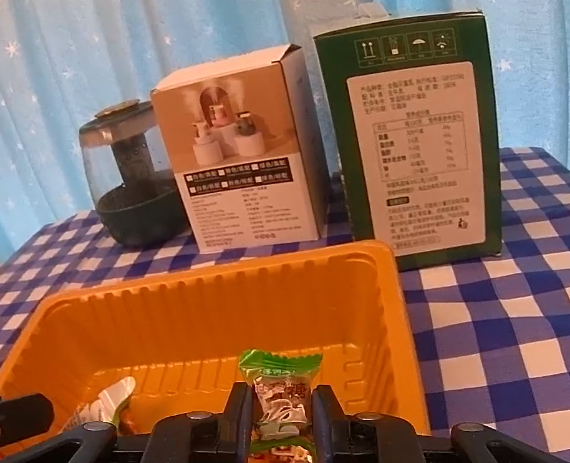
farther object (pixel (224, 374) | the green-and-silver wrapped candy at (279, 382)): Pixel (224, 374).
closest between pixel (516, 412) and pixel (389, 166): Pixel (516, 412).
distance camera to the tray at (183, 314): 32.4cm.
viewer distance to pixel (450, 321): 31.6cm.
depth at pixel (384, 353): 24.1cm.
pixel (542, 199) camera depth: 44.2cm.
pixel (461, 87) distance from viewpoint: 31.4cm.
